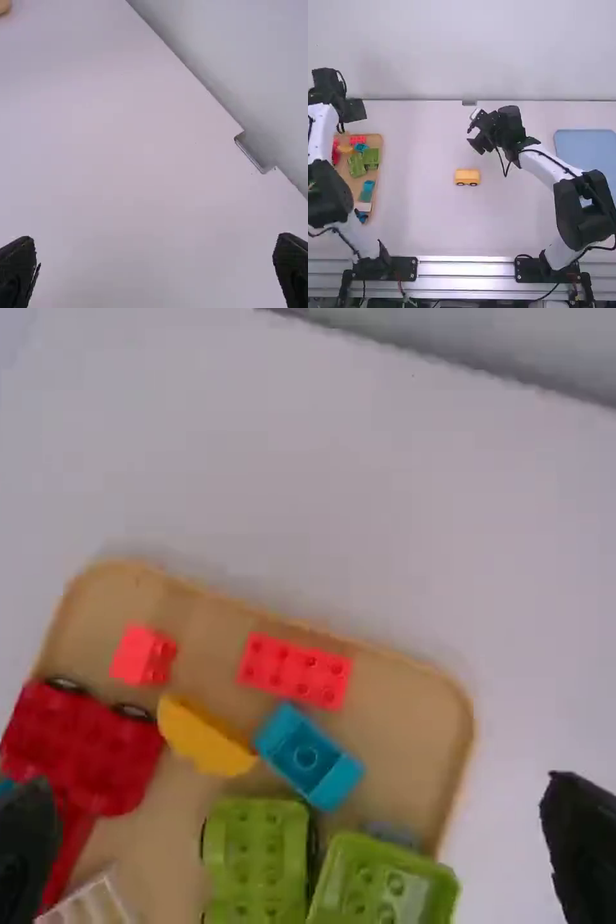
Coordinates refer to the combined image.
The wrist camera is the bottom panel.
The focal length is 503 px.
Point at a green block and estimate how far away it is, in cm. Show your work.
Pixel: (384, 885)
Endpoints: (318, 877), (456, 877)
Size in the image = 456 - 318 = 138 px
True size ~ 6.6 cm
Distance = focal length * true size / size in the image = 503 * 6.6 / 138 = 24.1 cm
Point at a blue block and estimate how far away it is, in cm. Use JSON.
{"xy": [310, 757], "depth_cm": 28.2}
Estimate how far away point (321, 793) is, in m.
0.28
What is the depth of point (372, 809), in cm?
29.1
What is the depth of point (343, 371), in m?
0.34
